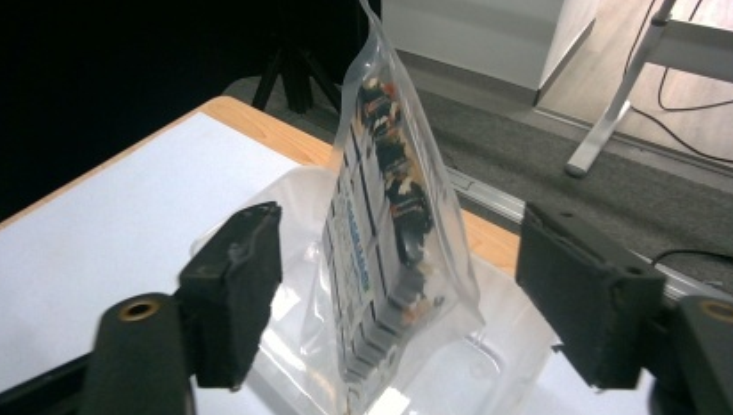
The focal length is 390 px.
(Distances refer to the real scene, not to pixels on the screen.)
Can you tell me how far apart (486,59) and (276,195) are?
4.970 feet

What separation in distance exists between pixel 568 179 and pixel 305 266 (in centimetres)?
121.1

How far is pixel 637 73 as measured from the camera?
129.9 centimetres

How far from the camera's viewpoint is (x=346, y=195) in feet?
0.832

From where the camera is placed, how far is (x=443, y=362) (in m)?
0.308

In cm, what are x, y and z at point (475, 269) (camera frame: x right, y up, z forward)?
(7.7, -4.4, 27.2)

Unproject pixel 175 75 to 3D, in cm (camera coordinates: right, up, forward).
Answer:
(-63.8, 43.9, 128.4)

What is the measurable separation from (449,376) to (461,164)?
3.805 ft

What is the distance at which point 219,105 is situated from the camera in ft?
1.925

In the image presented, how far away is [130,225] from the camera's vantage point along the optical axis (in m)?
0.420

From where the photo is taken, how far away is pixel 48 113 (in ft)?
3.366

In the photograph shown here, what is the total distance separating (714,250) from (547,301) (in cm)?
140.2

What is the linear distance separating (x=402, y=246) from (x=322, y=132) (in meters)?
1.437

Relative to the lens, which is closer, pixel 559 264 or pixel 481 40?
pixel 559 264

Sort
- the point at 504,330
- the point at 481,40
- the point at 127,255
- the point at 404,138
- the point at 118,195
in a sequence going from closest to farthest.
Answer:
the point at 404,138, the point at 504,330, the point at 127,255, the point at 118,195, the point at 481,40

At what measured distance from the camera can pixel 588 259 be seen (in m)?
0.074

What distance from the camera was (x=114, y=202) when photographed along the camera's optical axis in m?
0.445

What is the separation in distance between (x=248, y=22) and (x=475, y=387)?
4.873ft

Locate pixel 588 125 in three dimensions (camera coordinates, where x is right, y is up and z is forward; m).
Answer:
(0.860, 0.317, 1.489)

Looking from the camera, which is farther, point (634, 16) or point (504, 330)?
point (634, 16)

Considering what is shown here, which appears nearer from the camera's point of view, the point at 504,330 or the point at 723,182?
the point at 504,330

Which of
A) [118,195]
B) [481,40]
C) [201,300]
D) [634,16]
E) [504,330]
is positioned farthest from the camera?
[634,16]

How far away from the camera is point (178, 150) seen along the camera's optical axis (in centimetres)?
50.0
